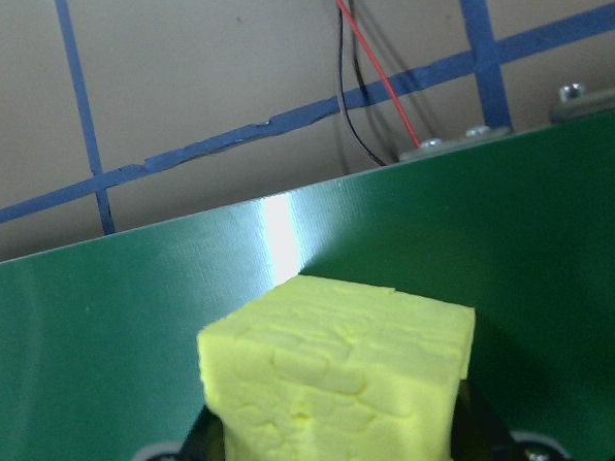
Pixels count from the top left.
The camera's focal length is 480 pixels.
I'm trying to tell which is farther from the camera, the block at (x=336, y=381) or the point at (x=18, y=373).
Answer:
The point at (x=18, y=373).
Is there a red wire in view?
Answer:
Yes, near the top
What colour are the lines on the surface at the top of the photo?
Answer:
Blue
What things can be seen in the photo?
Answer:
A yellow blocky object, a green panel with metal fittings along its edge, thin wires, and a surface marked with blue lines.
